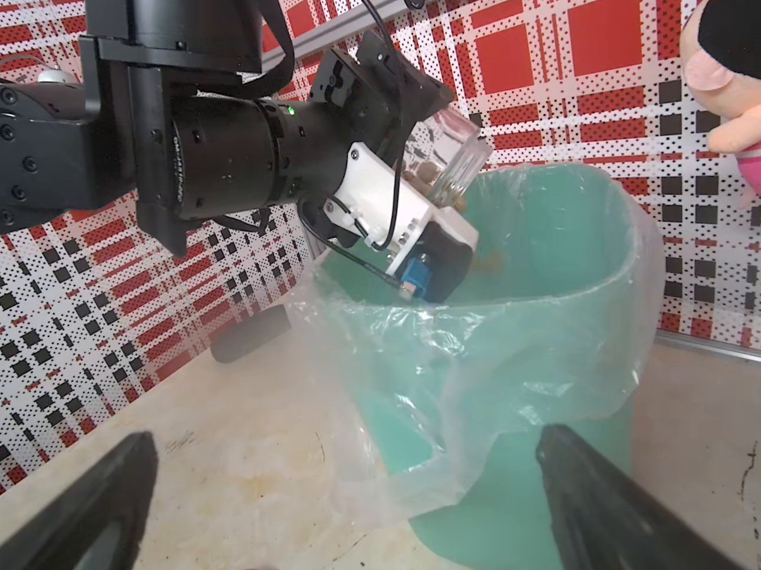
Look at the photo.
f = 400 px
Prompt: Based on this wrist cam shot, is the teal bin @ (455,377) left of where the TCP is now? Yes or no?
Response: no

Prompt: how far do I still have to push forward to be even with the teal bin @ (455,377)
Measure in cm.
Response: 9.2

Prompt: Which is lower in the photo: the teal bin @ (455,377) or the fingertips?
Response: the fingertips

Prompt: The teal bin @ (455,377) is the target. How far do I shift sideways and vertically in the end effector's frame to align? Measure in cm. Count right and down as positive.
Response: (5.7, 6.5)

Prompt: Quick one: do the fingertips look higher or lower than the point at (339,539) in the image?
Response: higher

